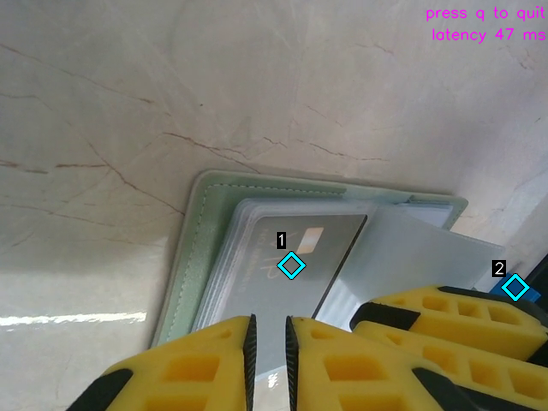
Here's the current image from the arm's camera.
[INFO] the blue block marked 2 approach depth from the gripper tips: 21.3cm.
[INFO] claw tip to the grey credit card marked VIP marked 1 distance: 3.2cm.
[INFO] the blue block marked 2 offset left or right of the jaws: Right by 26.3cm.
